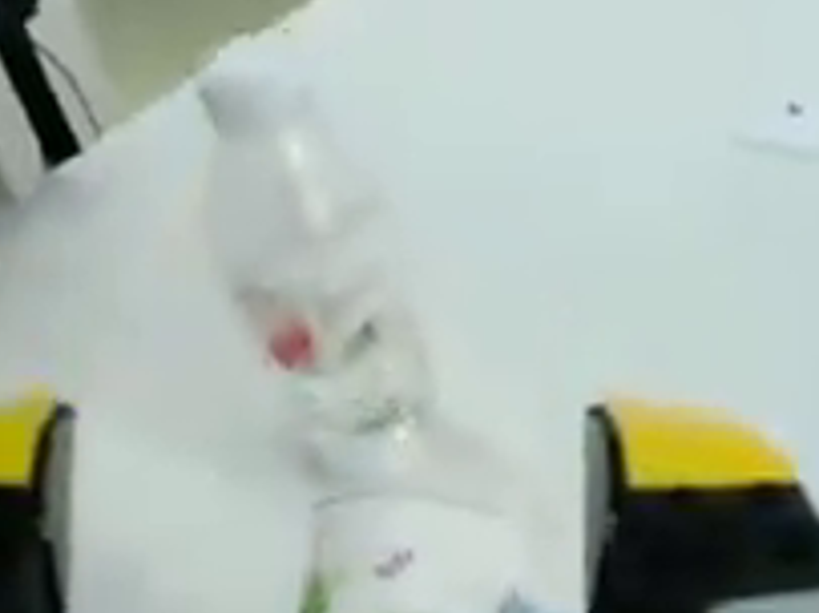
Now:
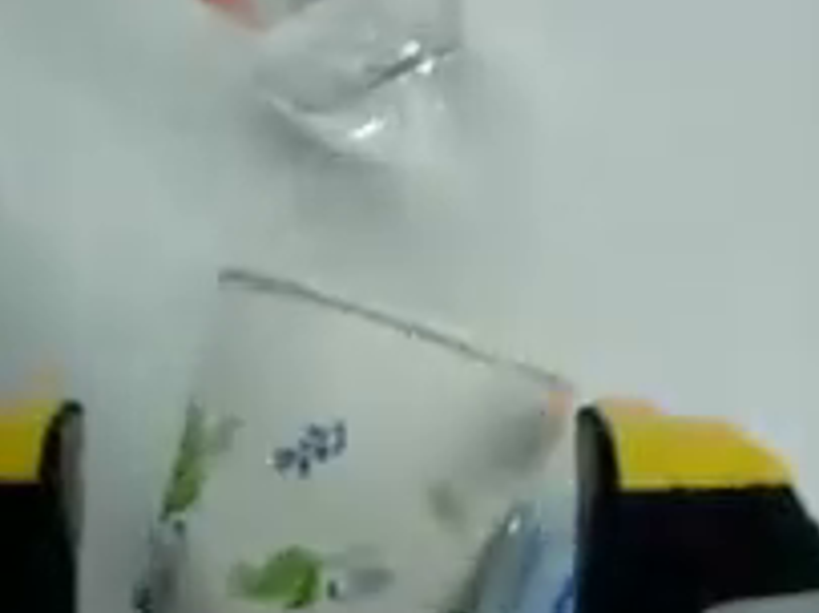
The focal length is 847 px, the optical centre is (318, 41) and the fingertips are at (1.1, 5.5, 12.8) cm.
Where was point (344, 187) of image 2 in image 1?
[356, 490]
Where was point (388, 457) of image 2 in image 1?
[439, 565]
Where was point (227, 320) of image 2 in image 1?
[328, 524]
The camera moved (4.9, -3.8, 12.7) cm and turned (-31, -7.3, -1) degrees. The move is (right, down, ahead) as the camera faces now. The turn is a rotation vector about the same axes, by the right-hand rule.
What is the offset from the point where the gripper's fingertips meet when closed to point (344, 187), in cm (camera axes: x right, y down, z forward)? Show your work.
In image 1: (356, 490)
Lens distortion: too large to triangulate
Depth by eye: about 21.6 cm
Right of the camera = (x - centre x) * depth / focal length = (344 - 318) * 21.6 / 847 = 0.7 cm
Down from the camera = (y - centre y) * depth / focal length = (187 - 41) * 21.6 / 847 = 3.7 cm
Offset = (right, down, depth) - fingertips = (0.7, 3.7, 21.6) - (1.1, 5.5, 12.8) = (-0.4, -1.8, 8.8) cm
Would the fingertips close on that exact spot? no
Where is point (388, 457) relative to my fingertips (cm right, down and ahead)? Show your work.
In image 1: (439, 565)
Lens distortion: too large to triangulate
Depth by eye: about 11.2 cm
Right of the camera: about 1.0 cm
Down from the camera: about 6.0 cm
Offset = (right, down, depth) - fingertips = (1.0, 6.0, 11.2) - (1.1, 5.5, 12.8) = (-0.1, 0.5, -1.6) cm
Would the fingertips close on that exact spot? yes
